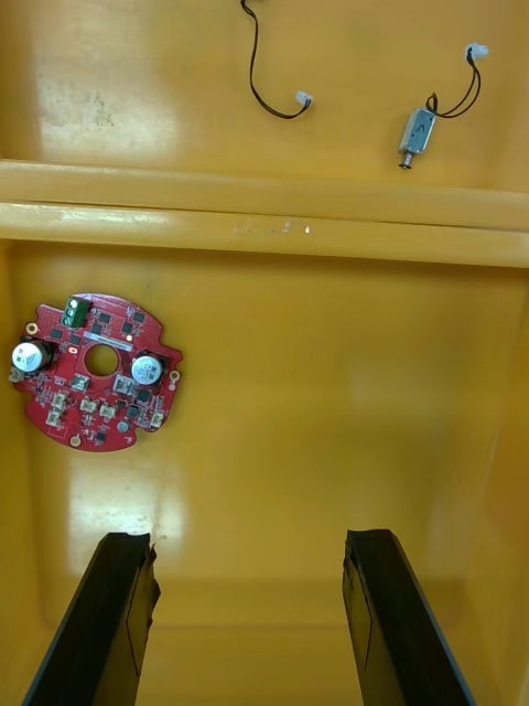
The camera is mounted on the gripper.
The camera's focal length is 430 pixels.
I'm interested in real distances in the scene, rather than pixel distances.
Could you work out the distance between the spot at 45,223 and the spot at 196,410? No need to be exact. Don't use digits.
Answer:
One hundred thirty-eight millimetres.
how far is it the spot at 332,493 to the spot at 165,404
No need to be exact. Don't use digits.
Answer:
One hundred twenty-five millimetres.
quick check: the spot at 332,493 or the spot at 271,126 closer to cam?
Answer:
The spot at 271,126.
How far from the camera would you say the spot at 196,410 is? No need to be exact. Don't use digits.
Answer:
Two hundred sixty-six millimetres.
What's the distance from my viewpoint to the spot at 451,351? No need to be exact. Don't use digits.
Answer:
Two hundred sixty-two millimetres.
What's the length of the vector from the spot at 271,126 to the spot at 78,378? No need to be exact. Don't use digits.
Answer:
One hundred seventy-five millimetres.
